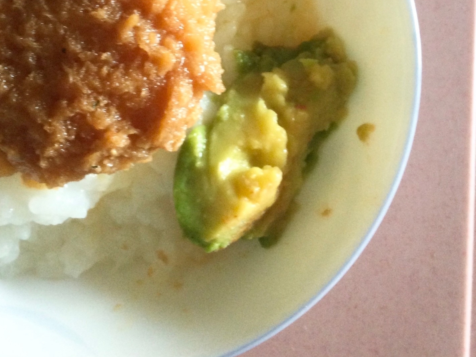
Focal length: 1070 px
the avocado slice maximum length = 4.5cm
